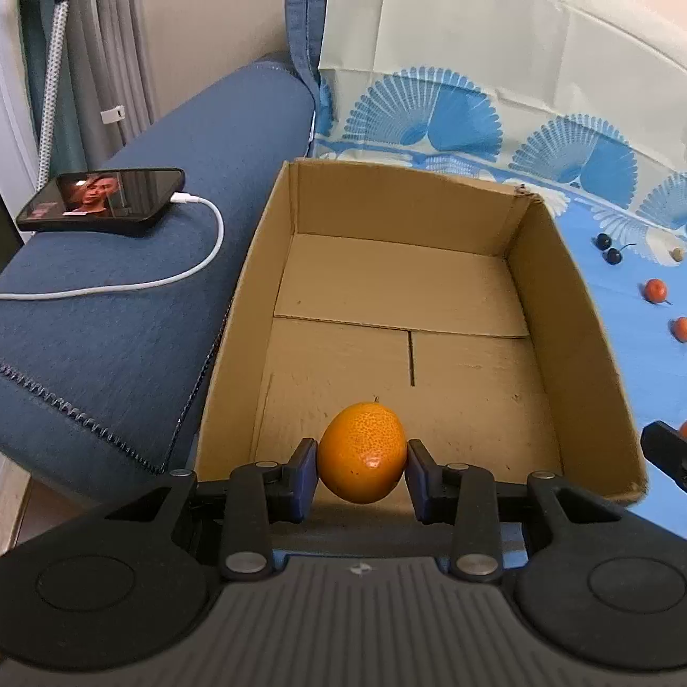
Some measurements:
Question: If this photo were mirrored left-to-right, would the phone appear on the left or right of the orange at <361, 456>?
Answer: right

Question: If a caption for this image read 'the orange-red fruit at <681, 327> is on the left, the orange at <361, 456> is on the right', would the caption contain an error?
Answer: yes

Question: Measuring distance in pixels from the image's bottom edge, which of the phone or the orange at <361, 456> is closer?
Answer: the orange

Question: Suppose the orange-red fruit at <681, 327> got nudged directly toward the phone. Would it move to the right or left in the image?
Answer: left

